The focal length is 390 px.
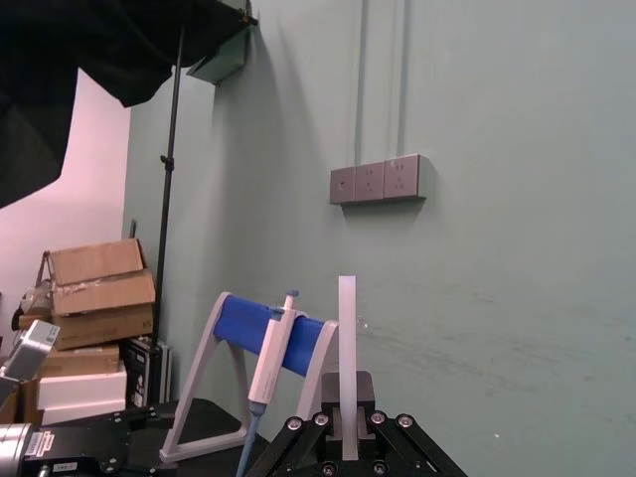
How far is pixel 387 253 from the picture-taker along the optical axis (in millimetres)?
876

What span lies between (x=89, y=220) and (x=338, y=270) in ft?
6.53

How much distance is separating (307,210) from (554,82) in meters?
0.64

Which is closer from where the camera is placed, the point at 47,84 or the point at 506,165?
the point at 506,165

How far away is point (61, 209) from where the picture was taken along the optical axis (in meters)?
2.25

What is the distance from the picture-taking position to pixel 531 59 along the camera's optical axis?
67.8 centimetres

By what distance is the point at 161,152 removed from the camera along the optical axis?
2.02 m

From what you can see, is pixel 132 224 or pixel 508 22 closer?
pixel 508 22

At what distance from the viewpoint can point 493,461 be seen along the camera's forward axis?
673mm

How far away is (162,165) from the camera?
6.541ft

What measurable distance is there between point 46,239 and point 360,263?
6.865 ft

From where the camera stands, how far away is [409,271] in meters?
0.83

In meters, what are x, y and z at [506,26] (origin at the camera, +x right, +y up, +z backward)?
(0.340, 0.403, -0.715)

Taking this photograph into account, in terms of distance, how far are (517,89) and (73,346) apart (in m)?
1.83

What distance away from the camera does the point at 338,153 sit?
1016 millimetres

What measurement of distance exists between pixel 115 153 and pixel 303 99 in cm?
177.4

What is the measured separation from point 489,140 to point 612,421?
0.49 meters

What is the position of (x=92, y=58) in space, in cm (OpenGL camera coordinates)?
(-67.7, 55.2, -114.5)

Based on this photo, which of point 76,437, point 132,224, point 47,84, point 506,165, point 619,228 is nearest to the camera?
point 76,437

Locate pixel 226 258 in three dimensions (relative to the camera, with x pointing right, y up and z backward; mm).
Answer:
(-345, -51, -1410)

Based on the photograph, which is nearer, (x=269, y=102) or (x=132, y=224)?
(x=269, y=102)

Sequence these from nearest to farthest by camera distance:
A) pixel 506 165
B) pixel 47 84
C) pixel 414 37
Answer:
pixel 506 165 < pixel 414 37 < pixel 47 84

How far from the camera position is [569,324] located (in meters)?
0.60
